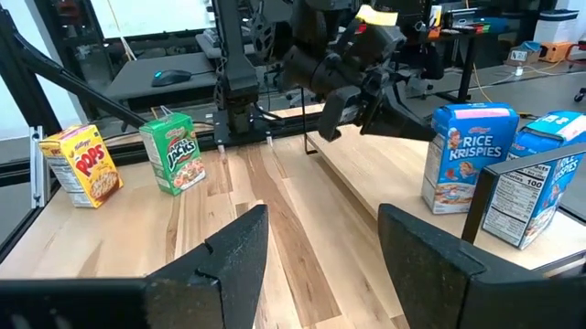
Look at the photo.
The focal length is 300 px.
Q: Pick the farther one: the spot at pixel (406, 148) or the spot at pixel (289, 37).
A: the spot at pixel (406, 148)
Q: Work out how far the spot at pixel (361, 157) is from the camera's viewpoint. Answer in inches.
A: 19.4 inches
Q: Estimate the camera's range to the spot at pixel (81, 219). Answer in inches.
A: 18.5 inches
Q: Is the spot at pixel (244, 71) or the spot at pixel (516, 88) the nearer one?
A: the spot at pixel (244, 71)
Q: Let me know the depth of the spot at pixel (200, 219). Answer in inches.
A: 17.8 inches
